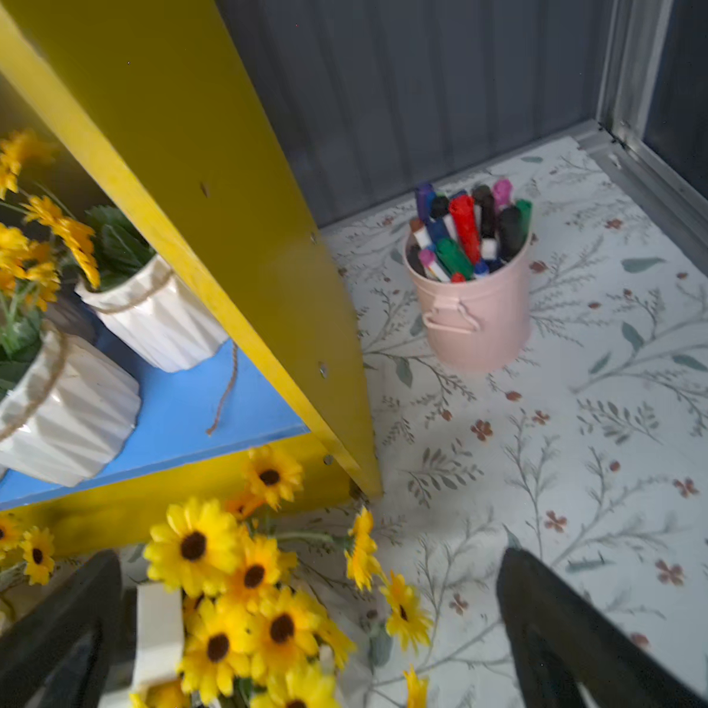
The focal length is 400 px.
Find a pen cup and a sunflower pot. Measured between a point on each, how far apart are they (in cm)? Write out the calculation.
Pen cup: at (477, 313), depth ≈ 30.8 cm
Sunflower pot: at (56, 429), depth ≈ 25.1 cm
Offset in the image plane ≈ 29.7 cm
Depth offset = 30.8 - 25.1 = 5.7 cm
Straight-line distance = sqrt(offset in the image plane^2 + depth offset^2) = sqrt(29.7^2 + 5.7^2) = 30.2 cm
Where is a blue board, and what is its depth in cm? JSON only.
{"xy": [170, 441], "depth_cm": 27.7}
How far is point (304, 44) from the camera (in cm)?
44.2
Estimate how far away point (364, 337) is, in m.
0.449
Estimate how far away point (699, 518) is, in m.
0.259
